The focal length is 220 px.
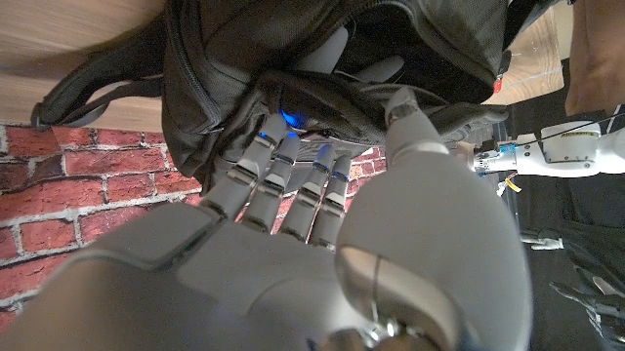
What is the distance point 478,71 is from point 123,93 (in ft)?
1.463

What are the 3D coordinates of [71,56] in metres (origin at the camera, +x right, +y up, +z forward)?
(-0.317, 0.152, 0.282)

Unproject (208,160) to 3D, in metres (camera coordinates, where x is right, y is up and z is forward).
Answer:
(-0.146, 0.028, 0.293)

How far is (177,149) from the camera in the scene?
289 mm

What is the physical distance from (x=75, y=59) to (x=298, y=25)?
1.150 feet

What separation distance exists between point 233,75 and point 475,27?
202mm

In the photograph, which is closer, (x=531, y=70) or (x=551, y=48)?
(x=551, y=48)

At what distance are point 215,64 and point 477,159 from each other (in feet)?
1.806

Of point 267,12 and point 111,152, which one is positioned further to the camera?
point 111,152

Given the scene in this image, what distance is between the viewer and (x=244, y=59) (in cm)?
16.4

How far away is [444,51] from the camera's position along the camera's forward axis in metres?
0.177

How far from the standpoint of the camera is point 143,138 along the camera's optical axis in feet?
1.910

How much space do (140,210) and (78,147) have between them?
17.6cm

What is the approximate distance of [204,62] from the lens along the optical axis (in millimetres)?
173

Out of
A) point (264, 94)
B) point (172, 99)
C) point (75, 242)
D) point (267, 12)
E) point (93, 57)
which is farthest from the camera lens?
point (75, 242)

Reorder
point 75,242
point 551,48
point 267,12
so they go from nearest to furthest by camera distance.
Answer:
1. point 267,12
2. point 551,48
3. point 75,242

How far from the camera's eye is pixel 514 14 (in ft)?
0.627

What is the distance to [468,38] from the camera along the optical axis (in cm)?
18.2

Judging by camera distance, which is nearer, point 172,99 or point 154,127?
point 172,99

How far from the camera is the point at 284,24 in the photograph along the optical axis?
13.3cm

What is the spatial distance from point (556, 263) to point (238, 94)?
2.239 meters

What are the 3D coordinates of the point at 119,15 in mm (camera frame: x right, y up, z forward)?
(-211, 166, 233)

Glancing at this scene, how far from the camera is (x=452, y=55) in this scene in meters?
0.186
